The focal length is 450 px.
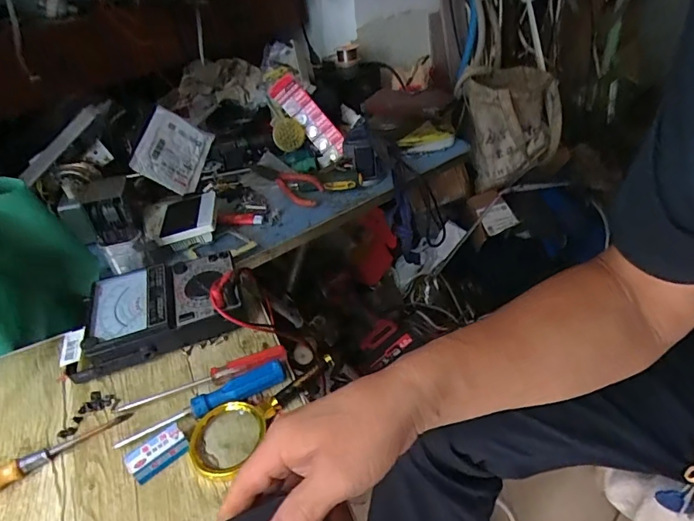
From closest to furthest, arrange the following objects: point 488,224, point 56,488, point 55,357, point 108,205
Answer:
point 56,488 < point 55,357 < point 108,205 < point 488,224

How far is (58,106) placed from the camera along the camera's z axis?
0.729 m

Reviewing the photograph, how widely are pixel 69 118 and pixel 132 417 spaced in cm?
55.0

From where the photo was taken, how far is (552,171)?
3.856 feet

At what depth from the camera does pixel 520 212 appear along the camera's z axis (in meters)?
1.136

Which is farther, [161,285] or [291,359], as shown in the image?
[291,359]

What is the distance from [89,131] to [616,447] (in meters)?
0.842

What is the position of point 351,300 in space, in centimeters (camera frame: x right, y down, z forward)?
(0.9, 8.4, 95.5)

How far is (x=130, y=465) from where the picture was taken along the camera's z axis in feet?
1.257

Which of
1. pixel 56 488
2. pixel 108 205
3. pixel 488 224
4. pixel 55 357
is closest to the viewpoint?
pixel 56 488

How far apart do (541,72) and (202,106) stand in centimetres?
77.9

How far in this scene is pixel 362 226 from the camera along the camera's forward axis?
1025 mm

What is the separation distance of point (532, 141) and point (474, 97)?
0.176m

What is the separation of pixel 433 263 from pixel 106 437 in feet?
2.524

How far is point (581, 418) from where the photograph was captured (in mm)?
384

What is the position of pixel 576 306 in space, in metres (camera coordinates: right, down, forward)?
(0.181, 0.036, 0.356)

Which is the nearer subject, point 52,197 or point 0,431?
point 0,431

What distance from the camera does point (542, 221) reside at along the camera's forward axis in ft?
3.806

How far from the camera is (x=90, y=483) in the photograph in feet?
1.291

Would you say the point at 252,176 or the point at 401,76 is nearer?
the point at 252,176

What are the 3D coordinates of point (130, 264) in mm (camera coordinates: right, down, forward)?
(-283, 6, 595)

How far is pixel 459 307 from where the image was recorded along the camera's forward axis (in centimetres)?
103.8

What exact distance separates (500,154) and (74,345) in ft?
3.125
